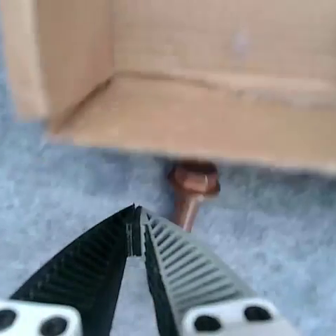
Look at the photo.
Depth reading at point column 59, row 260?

9.5 centimeters

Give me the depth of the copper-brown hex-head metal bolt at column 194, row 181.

11.3 centimeters

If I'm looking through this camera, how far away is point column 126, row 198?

12.8 centimeters

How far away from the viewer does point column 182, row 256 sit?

9.9 centimeters

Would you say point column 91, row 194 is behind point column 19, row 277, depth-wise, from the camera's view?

no

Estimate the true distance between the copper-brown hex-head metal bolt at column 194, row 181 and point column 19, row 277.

9.8 centimeters

